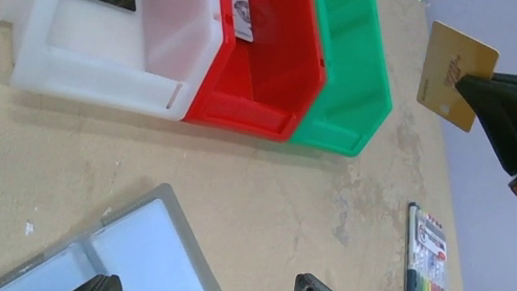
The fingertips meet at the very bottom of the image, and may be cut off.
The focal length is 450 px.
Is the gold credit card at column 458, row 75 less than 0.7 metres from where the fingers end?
yes

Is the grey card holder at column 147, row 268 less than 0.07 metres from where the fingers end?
no

